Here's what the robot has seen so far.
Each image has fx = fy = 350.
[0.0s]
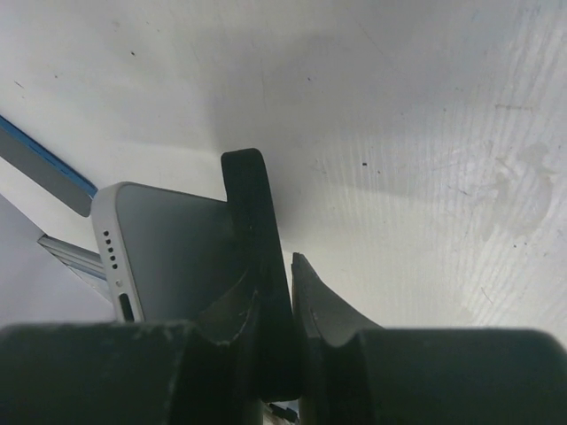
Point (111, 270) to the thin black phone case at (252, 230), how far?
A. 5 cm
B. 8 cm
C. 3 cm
A.
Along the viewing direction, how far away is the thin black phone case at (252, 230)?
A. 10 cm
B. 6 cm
A.
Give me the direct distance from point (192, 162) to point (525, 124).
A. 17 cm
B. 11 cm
A.
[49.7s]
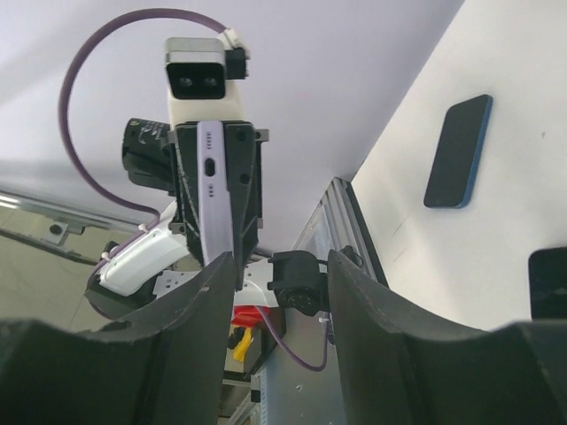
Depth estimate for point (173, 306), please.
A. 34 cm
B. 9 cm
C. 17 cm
B.
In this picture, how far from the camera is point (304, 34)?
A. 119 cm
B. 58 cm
B.
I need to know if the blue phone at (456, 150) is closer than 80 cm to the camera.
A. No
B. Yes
B.
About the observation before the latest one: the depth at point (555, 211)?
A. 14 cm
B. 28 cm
A.
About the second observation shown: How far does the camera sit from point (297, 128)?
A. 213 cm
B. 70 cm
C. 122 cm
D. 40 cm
B.
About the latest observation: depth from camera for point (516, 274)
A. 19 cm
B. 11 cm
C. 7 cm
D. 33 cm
D.
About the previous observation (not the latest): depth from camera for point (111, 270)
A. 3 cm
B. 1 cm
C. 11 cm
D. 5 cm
C.
